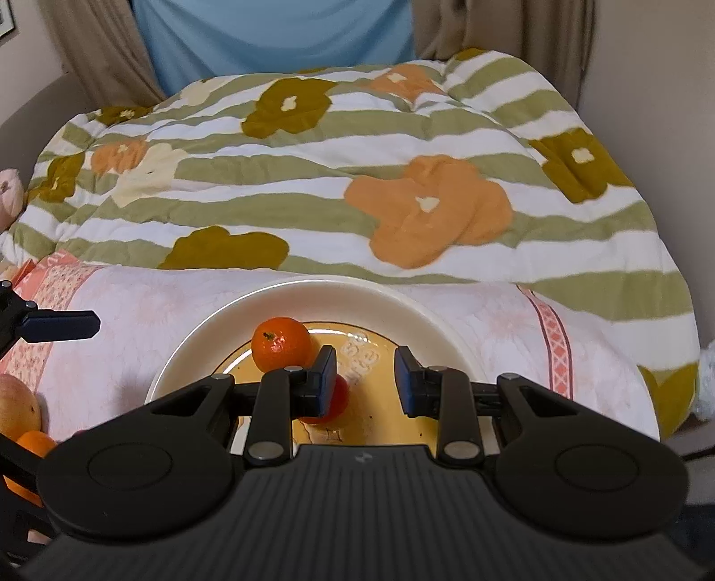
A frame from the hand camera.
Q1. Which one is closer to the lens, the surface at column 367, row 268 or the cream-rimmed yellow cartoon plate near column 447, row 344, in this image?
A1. The cream-rimmed yellow cartoon plate near column 447, row 344

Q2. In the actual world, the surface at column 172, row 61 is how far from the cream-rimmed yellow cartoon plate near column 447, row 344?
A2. 1665 millimetres

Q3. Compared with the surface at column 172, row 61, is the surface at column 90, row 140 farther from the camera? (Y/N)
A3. N

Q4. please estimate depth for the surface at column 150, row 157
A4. 765 millimetres

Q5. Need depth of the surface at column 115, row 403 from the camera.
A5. 199 millimetres

